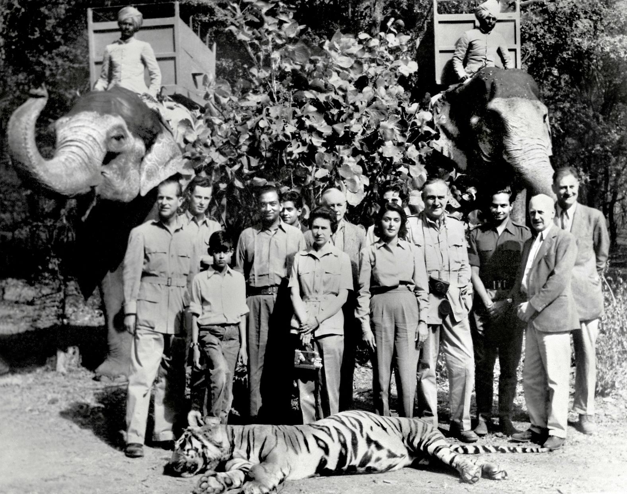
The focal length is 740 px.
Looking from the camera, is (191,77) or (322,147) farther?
(191,77)

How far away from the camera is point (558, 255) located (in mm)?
4977

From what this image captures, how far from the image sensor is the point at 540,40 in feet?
32.9

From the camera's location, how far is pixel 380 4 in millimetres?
9992

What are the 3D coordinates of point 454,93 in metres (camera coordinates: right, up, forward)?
(1.54, 1.68, 8.13)

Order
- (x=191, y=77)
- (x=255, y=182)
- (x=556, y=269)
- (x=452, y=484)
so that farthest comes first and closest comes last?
(x=191, y=77)
(x=255, y=182)
(x=556, y=269)
(x=452, y=484)

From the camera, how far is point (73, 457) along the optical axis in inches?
183

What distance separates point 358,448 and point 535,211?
6.62 feet

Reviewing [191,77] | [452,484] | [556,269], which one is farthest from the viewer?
[191,77]

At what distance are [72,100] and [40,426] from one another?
4.21m

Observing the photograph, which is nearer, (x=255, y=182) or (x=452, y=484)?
(x=452, y=484)

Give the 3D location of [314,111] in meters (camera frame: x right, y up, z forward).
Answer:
(0.01, 1.06, 5.85)

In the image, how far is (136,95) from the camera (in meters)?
6.50

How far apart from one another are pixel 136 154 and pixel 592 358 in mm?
3966

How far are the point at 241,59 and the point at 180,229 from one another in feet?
16.4

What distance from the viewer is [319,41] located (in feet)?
28.9

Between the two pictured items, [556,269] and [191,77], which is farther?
[191,77]

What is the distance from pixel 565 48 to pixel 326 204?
6.26m

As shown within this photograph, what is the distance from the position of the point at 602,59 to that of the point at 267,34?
18.4 feet

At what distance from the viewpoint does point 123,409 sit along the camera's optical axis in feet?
18.7

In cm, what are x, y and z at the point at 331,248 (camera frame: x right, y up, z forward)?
(12, -1, 495)

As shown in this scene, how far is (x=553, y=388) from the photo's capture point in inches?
193

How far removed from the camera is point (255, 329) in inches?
204
